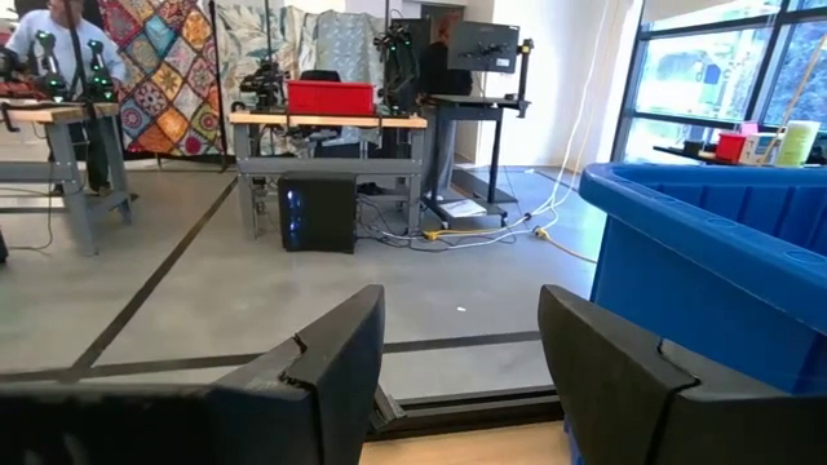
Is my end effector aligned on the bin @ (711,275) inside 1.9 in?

No

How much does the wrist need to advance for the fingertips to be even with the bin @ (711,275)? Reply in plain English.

The forward offset of the bin @ (711,275) from the gripper's fingertips along the gripper's axis is 0.061 m.

